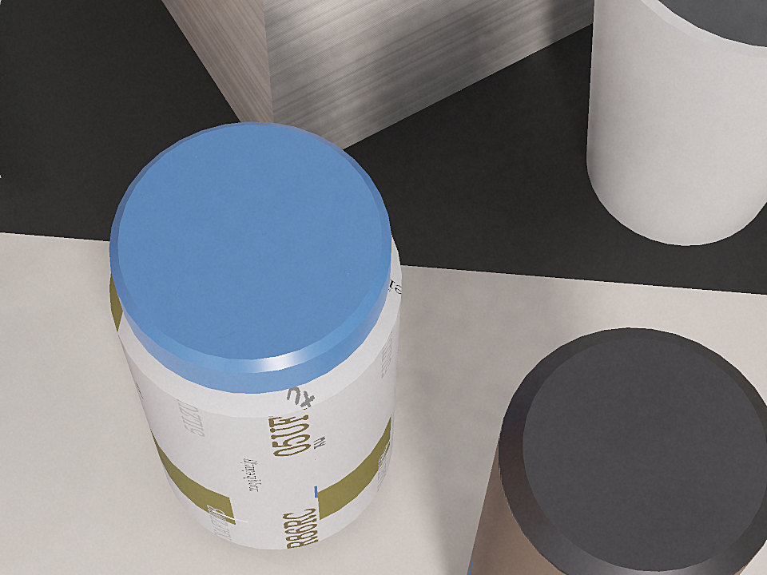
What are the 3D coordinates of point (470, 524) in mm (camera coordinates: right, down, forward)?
(23, 63, 421)

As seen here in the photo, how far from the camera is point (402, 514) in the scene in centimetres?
42.2

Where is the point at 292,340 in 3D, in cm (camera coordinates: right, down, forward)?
(-1.8, 1.0, 30.9)

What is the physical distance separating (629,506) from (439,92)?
0.214 m

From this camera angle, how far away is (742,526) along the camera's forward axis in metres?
0.283

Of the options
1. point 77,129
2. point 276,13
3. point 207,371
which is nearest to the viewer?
point 207,371

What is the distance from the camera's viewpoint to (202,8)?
1.463 ft

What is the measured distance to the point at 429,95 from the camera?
0.471m

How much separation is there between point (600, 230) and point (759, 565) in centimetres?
10.6

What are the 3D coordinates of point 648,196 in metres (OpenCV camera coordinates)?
(0.073, -0.025, 0.433)

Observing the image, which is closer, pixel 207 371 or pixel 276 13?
pixel 207 371

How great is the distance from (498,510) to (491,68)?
209 mm

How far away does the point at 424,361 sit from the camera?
0.441 metres

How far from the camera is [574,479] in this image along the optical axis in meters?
0.286

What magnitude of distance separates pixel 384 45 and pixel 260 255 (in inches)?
5.22

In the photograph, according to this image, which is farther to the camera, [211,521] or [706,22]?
[706,22]

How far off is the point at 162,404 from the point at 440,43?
160 mm

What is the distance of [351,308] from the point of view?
12.31 inches

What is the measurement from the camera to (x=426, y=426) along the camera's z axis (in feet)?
1.419

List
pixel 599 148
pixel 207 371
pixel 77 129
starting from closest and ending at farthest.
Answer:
1. pixel 207 371
2. pixel 599 148
3. pixel 77 129

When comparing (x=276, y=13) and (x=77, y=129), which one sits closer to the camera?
(x=276, y=13)

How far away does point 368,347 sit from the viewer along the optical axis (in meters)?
0.329

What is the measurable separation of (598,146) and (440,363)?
7.5 centimetres
